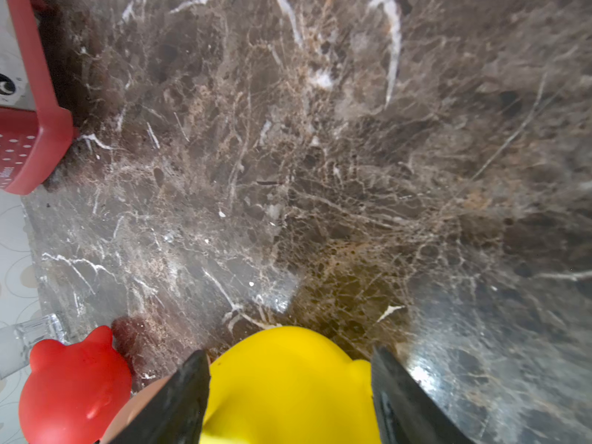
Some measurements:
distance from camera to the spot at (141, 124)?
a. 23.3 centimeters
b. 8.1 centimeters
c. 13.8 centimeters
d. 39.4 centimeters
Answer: a
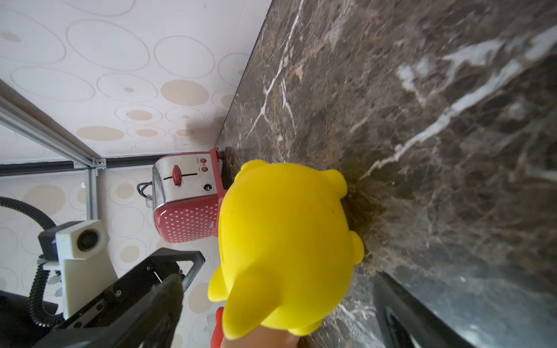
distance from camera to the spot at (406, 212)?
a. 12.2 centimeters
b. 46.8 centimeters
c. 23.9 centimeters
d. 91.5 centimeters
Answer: a
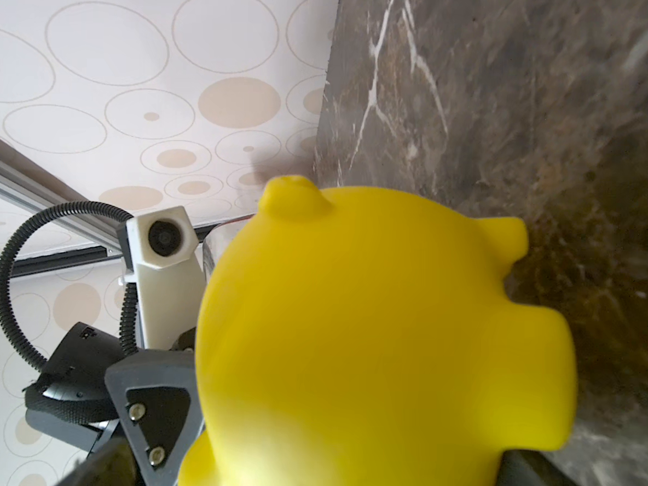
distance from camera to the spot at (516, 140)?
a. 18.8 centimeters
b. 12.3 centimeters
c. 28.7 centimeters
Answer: b
